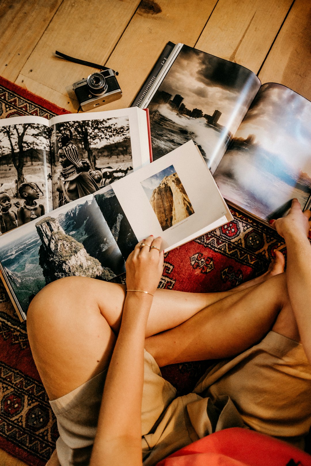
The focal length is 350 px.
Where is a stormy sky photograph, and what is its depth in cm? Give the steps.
Location: (210, 84)
Opposite edges: (170, 69), (252, 98)
Size in the image = sqrt((252 - 170)^2 + (98 - 69)^2) = 87 px
True size ≈ 21.0 cm
Distance = focal length * true size / size in the image = 350 * 21.0 / 87 = 84.5 cm
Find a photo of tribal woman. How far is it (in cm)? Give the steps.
Location: (89, 156)
Opposite edges: (53, 190), (128, 118)
Size in the image = sqrt((128 - 53)^2 + (190 - 118)^2) = 104 px
True size ≈ 24.4 cm
Distance = focal length * true size / size in the image = 350 * 24.4 / 104 = 82.1 cm
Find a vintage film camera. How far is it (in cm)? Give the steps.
Location: (95, 85)
Opposite edges: (56, 50), (113, 101)
Size in the image = sqrt((113 - 56)^2 + (101 - 50)^2) = 76 px
True size ≈ 18.3 cm
Distance = focal length * true size / size in the image = 350 * 18.3 / 76 = 84.3 cm
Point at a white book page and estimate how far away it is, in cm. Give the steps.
Location: (191, 197)
Opposite edges: (121, 206), (218, 190)
Size in the image = sqrt((218 - 121)^2 + (206 - 190)^2) = 98 px
True size ≈ 21.8 cm
Distance = focal length * true size / size in the image = 350 * 21.8 / 98 = 77.9 cm
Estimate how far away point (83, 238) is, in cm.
80.3
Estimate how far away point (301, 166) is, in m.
0.806
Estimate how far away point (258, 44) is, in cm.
88.9
